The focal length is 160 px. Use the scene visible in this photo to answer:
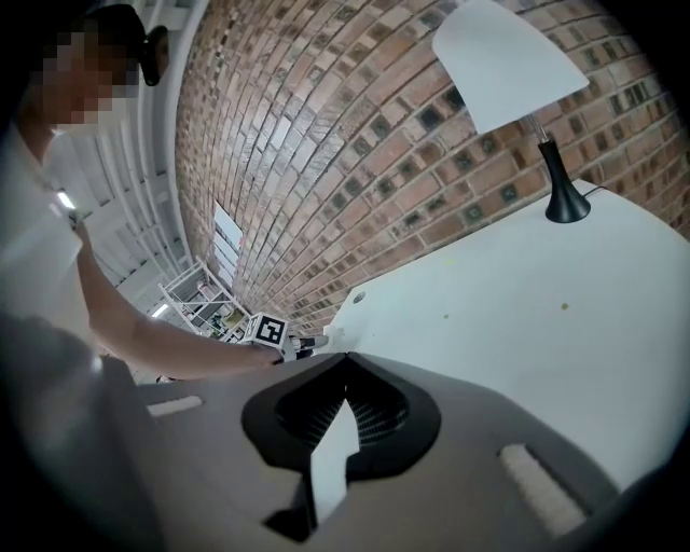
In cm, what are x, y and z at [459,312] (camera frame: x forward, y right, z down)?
(23.0, 18.3, 6.1)

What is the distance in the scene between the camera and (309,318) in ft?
3.60

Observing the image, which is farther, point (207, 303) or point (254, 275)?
point (207, 303)

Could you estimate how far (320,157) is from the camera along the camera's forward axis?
419 mm

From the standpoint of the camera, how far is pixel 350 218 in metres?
0.50

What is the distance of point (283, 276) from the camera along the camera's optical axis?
923mm

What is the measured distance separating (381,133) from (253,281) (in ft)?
4.19

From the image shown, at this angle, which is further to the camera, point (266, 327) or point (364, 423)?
point (266, 327)

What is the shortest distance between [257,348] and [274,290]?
885 mm

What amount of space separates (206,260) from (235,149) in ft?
5.72

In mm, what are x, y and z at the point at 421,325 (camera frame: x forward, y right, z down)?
(273, 134, 92)

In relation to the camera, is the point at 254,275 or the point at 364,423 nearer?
the point at 364,423

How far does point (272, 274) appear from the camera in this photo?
970 mm

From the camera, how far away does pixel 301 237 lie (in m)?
0.66

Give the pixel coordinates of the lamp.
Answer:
(507, 65)

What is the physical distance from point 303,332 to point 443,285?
1284 millimetres

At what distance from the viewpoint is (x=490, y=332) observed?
0.17 metres

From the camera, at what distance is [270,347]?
0.30 meters
